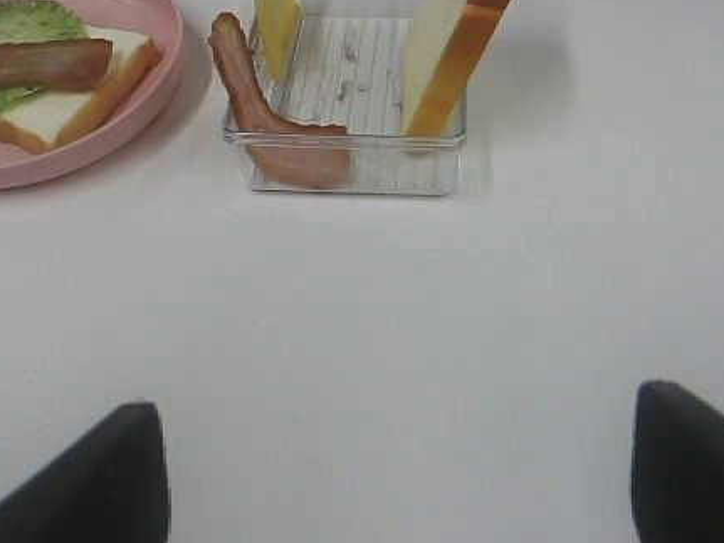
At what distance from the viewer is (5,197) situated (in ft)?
1.619

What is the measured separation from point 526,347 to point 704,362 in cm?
8.4

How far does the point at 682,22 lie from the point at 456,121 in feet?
0.686

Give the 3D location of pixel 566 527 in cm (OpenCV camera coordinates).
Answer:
(8.6, 10.7, 35.7)

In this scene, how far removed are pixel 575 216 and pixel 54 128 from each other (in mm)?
303

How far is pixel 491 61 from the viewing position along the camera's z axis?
1.795 feet

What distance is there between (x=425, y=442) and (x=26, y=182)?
273 mm

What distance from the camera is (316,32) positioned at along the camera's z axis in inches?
22.65

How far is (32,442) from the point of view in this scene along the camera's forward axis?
0.396 metres

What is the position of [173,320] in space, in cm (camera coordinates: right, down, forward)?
(-9.6, 2.5, 43.4)

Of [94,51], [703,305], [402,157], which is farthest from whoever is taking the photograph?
[94,51]

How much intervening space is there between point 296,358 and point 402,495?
0.283ft

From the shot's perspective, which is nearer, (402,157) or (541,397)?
(541,397)

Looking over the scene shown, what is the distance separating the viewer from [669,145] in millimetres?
491

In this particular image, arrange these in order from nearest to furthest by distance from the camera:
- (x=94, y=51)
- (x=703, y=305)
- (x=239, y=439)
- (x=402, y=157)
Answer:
(x=239, y=439) < (x=703, y=305) < (x=402, y=157) < (x=94, y=51)

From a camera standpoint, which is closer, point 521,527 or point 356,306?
point 521,527

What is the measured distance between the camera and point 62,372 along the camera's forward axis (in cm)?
41.9

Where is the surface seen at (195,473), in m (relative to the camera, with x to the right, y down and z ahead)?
(-0.074, 0.090, 0.383)

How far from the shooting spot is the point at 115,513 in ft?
0.332

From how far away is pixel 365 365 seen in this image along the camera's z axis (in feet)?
1.349

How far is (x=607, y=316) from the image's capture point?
42.0 centimetres

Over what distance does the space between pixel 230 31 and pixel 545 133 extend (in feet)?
0.638

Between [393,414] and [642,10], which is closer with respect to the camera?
[393,414]
